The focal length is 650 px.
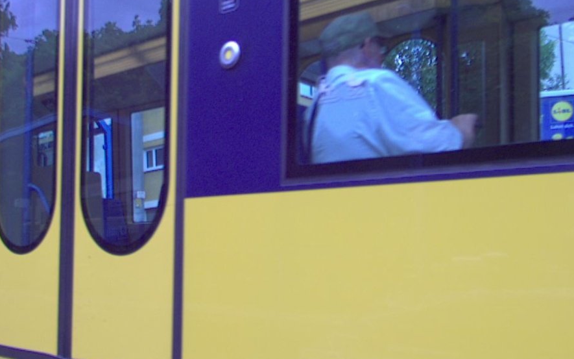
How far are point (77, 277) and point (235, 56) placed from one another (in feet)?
3.66

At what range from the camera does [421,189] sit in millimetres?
1697

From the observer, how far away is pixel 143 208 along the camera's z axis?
2.21 metres

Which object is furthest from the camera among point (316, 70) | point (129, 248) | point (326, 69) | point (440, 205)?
point (129, 248)

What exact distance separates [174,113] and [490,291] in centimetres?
122

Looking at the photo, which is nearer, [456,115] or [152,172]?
[456,115]

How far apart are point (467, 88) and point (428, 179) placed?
253mm

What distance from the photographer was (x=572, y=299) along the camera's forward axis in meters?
1.55

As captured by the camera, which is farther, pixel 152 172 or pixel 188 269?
pixel 152 172

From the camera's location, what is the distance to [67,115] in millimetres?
2795

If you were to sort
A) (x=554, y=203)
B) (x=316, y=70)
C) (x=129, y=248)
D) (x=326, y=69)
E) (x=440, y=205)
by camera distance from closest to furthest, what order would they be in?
(x=554, y=203) → (x=440, y=205) → (x=316, y=70) → (x=326, y=69) → (x=129, y=248)

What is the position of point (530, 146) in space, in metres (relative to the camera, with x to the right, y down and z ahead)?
(0.60, -0.07, 1.69)

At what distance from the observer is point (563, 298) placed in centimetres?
149

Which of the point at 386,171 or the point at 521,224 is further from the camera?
the point at 386,171

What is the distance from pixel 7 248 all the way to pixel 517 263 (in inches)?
92.2

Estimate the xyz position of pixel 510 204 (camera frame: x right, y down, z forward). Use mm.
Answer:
(555, 64, 1679)

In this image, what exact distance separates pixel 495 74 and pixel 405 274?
1.79 ft

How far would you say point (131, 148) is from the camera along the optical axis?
2140 mm

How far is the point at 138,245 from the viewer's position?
2.46 metres

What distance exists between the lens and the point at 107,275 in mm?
2372

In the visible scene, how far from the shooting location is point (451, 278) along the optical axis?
173 centimetres

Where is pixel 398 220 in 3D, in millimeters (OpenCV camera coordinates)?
(290, 108, 1729)

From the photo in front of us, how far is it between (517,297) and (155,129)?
1.31 meters
